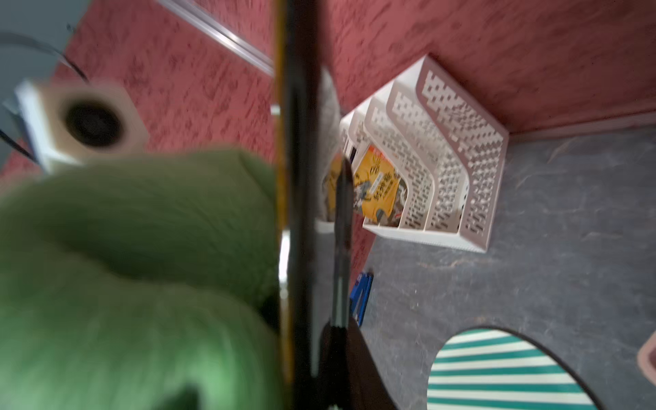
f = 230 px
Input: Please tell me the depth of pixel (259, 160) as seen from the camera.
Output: ~8.1cm
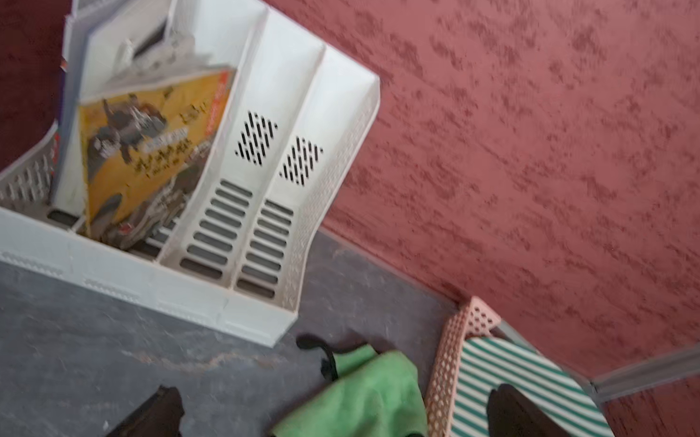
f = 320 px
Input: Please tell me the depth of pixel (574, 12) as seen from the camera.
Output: ~37.5cm
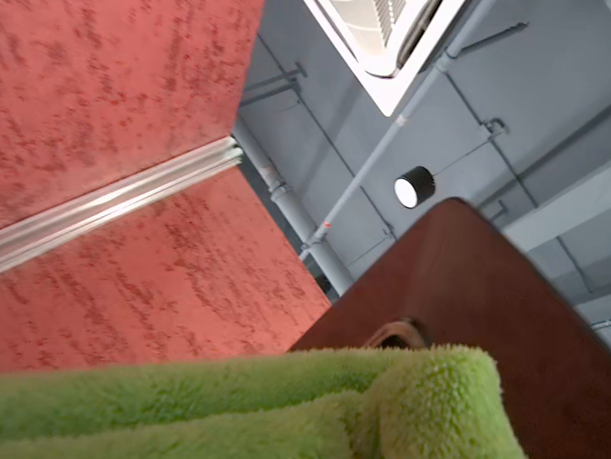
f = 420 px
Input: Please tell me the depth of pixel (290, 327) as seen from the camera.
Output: ~73.6cm
